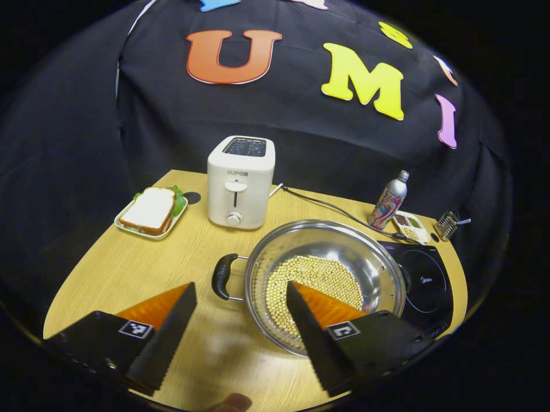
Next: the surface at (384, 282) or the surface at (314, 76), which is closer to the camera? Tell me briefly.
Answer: The surface at (384, 282) is in front.
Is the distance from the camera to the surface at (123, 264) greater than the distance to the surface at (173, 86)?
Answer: Nope.
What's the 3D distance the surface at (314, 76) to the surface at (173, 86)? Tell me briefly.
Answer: Straight line: 45.0 cm.
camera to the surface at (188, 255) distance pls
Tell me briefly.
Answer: 28.0 cm from the camera.
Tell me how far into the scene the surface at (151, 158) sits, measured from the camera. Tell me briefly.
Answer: The surface at (151, 158) sits about 51.6 cm away.
